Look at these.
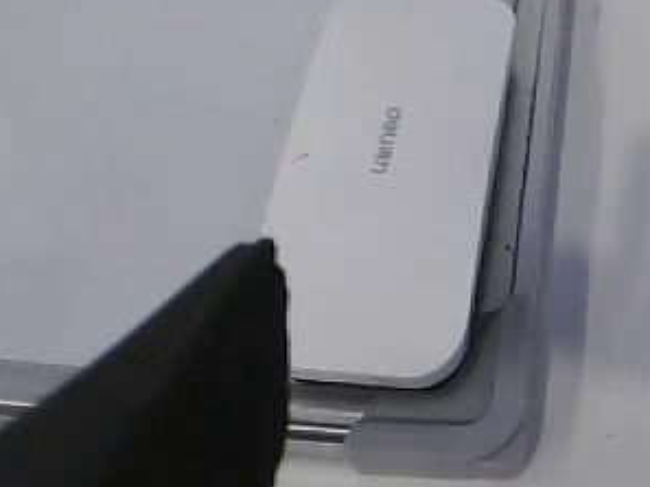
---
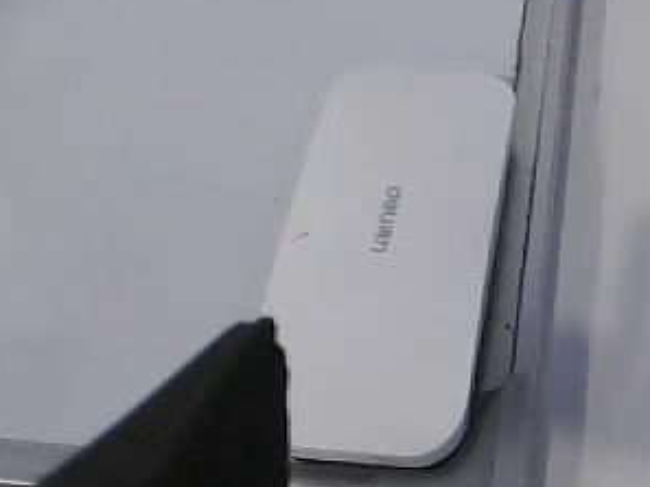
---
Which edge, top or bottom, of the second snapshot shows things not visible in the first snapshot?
top
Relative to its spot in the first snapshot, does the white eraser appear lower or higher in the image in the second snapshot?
lower
